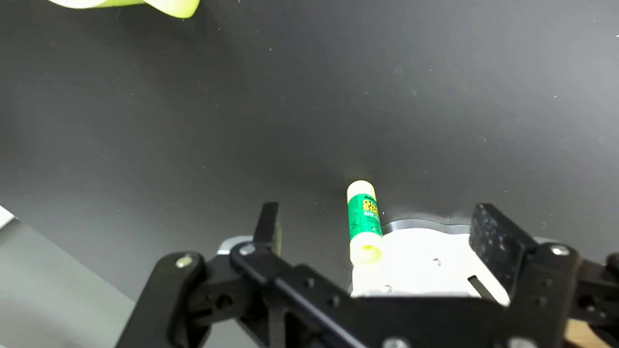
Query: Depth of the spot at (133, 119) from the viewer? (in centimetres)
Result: I'd say 38.3 centimetres.
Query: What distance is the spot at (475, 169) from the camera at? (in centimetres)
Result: Around 38.5 centimetres.
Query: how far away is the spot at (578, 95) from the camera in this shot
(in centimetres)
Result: 34.2 centimetres, roughly.
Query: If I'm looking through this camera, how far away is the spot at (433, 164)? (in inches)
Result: About 15.2 inches.
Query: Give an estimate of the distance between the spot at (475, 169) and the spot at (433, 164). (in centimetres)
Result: About 4.6 centimetres, straight-line.
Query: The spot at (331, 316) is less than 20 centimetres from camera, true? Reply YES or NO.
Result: YES
